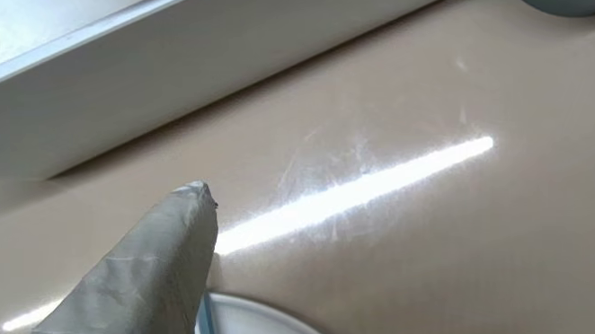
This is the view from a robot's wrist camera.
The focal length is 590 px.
From where the picture was taken, pixel (509, 321) is about 30.2 centimetres away.
In the real scene, pixel (413, 148) and pixel (467, 257) are separated by 6.6 centimetres, point to point.
The straight-line distance between pixel (35, 277) and pixel (6, 222) is 3.2 centimetres.
Pixel (323, 43) and pixel (509, 321) sit about 17.7 centimetres from each other.
